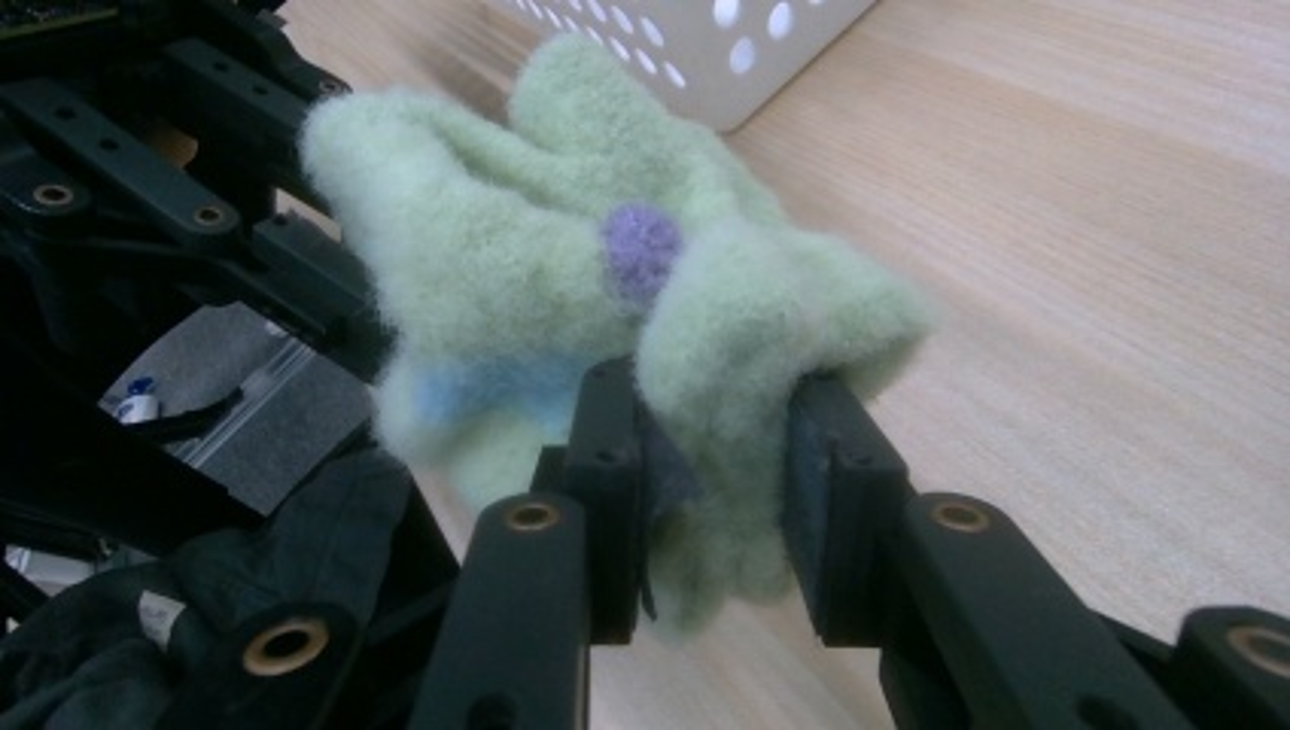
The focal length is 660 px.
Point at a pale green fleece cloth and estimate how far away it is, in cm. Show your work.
Pixel: (473, 202)
Edges: (308, 124), (784, 442)
Span in the image = √((784 − 308)² + (442 − 124)²) = 572 px
Actual span ≈ 8.3 cm
Distance from the camera = focal length × actual span / span in the image = 660 × 8.3 / 572 = 9.6 cm
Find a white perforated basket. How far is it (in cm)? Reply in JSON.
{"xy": [713, 53], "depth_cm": 17.8}
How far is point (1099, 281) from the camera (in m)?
0.137
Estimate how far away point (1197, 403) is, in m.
0.120
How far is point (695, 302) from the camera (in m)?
0.083
